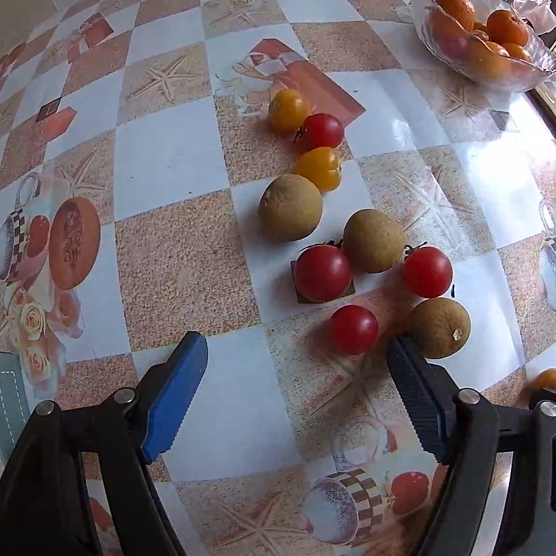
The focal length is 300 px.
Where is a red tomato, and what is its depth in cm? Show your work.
Position in the image: (353, 329)
Opposite edges: (330, 341), (376, 318)
Apparent size = sqrt((376 - 330)**2 + (341 - 318)**2) = 51 px
Physical size ~ 2.0 cm
Depth = focal length * physical size / apparent size = 300 * 2.0 / 51 = 11.8 cm
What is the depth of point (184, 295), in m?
0.125
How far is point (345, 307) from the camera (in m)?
0.114
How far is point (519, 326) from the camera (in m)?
0.125
